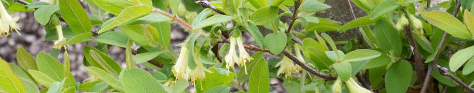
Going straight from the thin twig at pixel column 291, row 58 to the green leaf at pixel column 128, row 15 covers 0.114 metres.
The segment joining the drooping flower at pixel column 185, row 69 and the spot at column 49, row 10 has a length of 0.120 metres.
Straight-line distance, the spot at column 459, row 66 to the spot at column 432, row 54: 0.086 metres.
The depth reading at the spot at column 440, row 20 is 0.493 metres.
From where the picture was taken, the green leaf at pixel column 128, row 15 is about 0.436 metres away.
